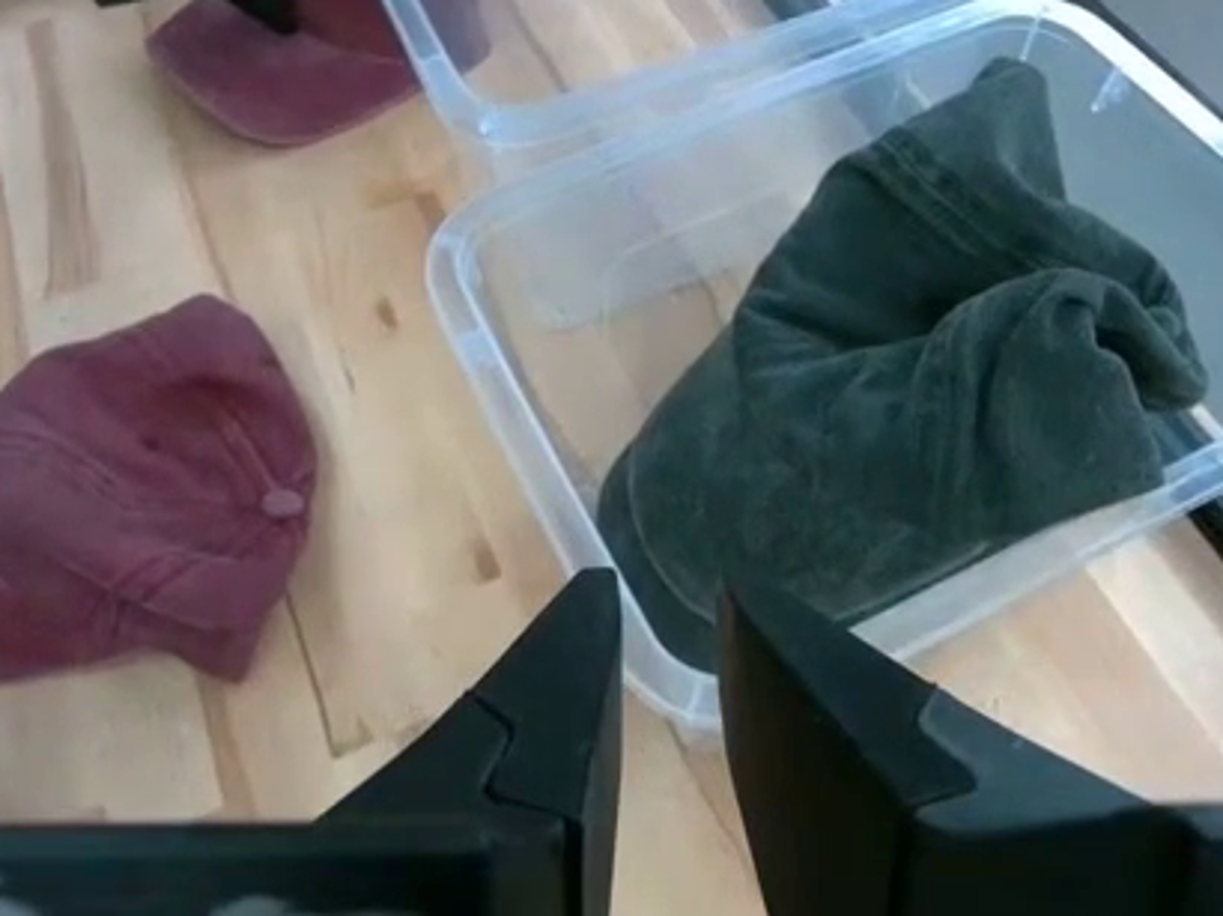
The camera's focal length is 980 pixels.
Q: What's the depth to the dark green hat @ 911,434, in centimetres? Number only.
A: 26.5
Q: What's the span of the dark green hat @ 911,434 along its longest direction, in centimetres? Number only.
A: 19.1
